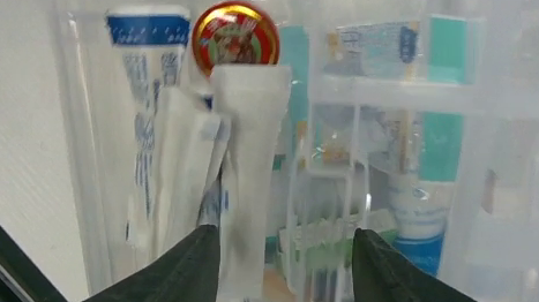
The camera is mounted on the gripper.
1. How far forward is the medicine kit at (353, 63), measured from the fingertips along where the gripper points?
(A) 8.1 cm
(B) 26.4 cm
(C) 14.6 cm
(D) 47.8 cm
(C)
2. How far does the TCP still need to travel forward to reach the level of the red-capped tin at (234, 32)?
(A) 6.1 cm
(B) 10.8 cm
(A)
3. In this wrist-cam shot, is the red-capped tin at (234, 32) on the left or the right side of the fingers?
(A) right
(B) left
(B)
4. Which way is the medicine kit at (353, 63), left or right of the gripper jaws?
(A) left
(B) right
(B)
